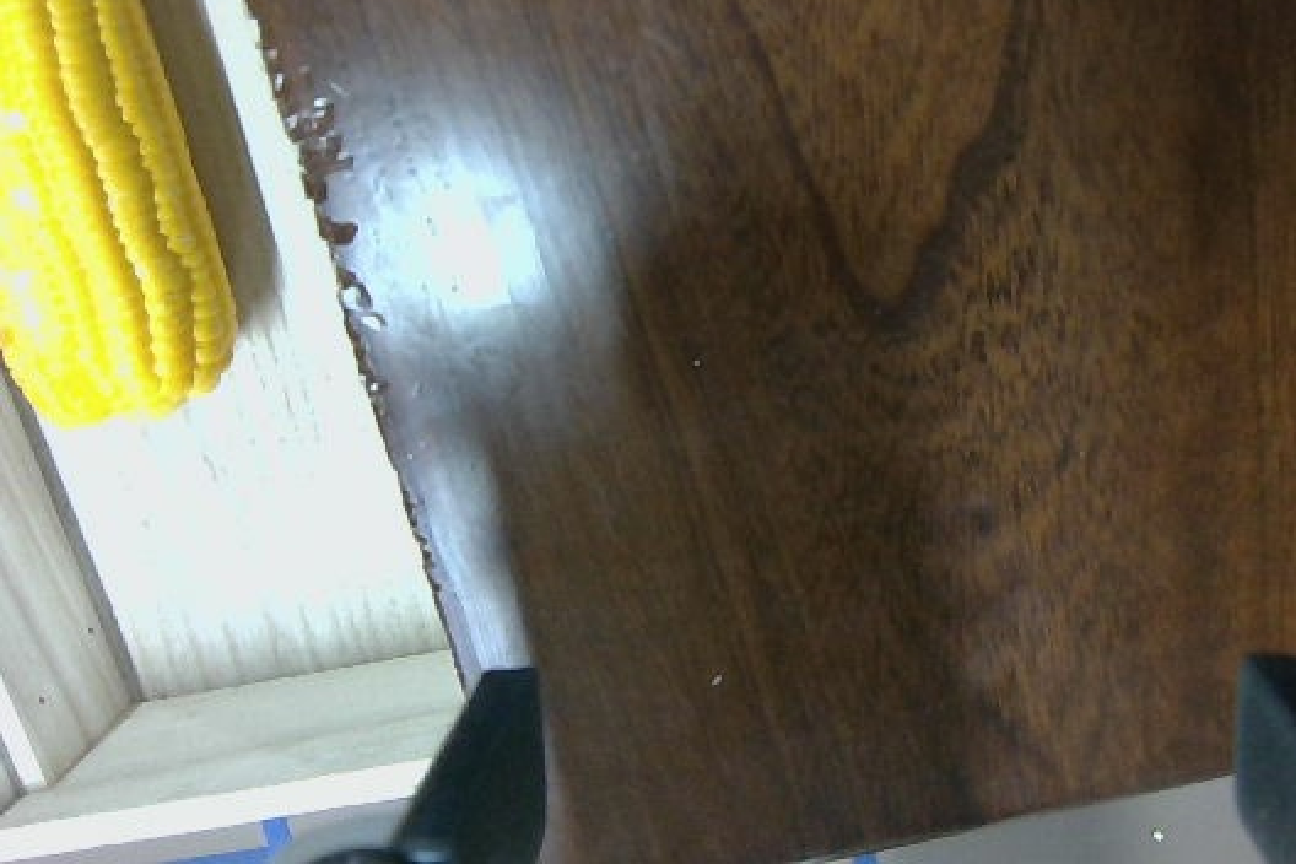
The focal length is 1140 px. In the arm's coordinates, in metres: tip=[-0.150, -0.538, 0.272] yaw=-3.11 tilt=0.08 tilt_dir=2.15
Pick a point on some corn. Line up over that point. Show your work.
Corn: pixel (116, 305)
Where the gripper would land: (843, 511)
Offset right in the image ≈ -0.160 m
Offset up in the image ≈ 0.038 m
Image right, in the arm's axes = (cos(yaw), sin(yaw)) = (cos(-3.11), sin(-3.11)) = (-1.000, -0.032)
Image up, in the arm's axes = (-sin(yaw), cos(yaw)) = (0.032, -1.000)
Move = offset right * image right + offset up * image up = -0.160 * (-1.000, -0.032) + 0.038 * (0.032, -1.000) = (0.161, -0.033) m
New position = tip + move = (-0.150, -0.538) + (0.161, -0.033) = (0.011, -0.571) m
Length of the move = sqrt(0.161^2 + (-0.033)^2) = 0.164 m
Already lined up (within 0.02 m)? 0.164 >= 0.02, so no
